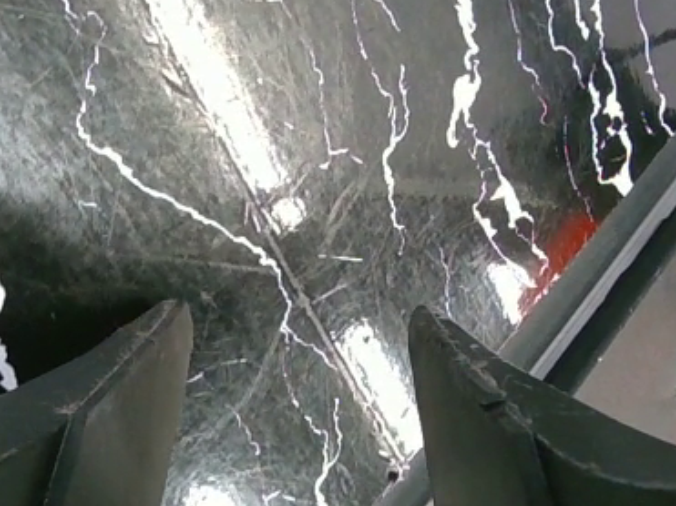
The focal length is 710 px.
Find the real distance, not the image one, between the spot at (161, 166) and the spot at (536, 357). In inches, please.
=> around 6.2 inches
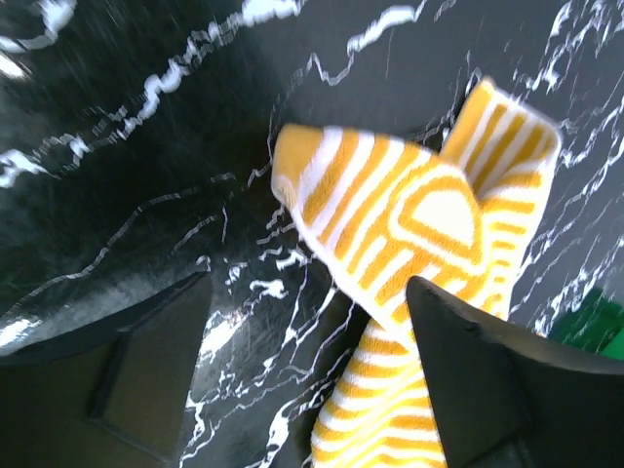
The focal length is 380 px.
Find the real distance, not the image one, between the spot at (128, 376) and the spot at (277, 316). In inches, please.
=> around 5.3 inches
